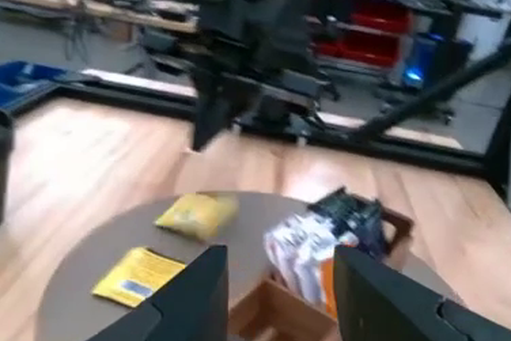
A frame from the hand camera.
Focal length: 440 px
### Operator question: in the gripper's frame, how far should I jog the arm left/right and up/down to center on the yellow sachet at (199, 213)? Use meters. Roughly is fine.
Left 0.06 m; down 0.13 m.

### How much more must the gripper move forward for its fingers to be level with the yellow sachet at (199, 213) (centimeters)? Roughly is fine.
34 cm.

